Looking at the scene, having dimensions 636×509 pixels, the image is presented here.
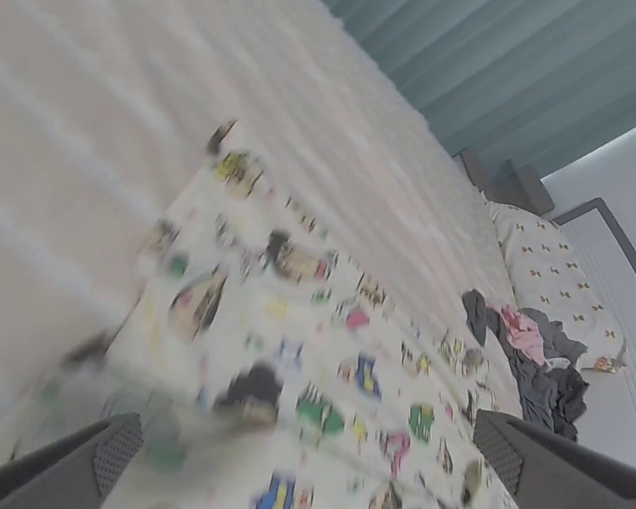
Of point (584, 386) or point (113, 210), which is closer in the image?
point (113, 210)

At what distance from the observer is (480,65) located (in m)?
1.268

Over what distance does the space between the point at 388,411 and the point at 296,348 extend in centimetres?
12.2

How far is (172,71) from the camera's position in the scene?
311mm

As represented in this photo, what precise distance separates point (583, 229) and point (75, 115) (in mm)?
1684

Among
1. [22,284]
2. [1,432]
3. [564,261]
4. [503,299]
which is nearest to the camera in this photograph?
[1,432]

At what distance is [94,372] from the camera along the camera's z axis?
15.9 centimetres

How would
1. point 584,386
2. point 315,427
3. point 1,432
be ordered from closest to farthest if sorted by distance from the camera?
point 1,432 < point 315,427 < point 584,386

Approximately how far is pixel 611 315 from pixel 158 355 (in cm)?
133.6

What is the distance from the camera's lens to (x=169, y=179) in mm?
258

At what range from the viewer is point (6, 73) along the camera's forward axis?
17.9 cm

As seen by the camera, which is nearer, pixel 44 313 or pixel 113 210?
pixel 44 313

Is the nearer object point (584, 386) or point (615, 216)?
point (584, 386)

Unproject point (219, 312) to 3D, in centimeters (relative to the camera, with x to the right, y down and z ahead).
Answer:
(-6.6, 3.9, 23.0)

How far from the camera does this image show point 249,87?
1.319 feet

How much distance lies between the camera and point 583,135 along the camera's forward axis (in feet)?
4.706

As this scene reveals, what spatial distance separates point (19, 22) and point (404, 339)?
18.86 inches

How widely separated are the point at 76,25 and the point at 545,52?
5.283 ft

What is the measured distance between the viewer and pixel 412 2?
3.659 feet

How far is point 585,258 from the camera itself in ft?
3.973

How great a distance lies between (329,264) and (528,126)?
1.593 m

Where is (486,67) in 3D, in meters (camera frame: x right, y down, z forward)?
(0.702, -0.764, 1.270)

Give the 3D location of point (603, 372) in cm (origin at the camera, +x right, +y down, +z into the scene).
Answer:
(94.5, 39.4, 94.8)
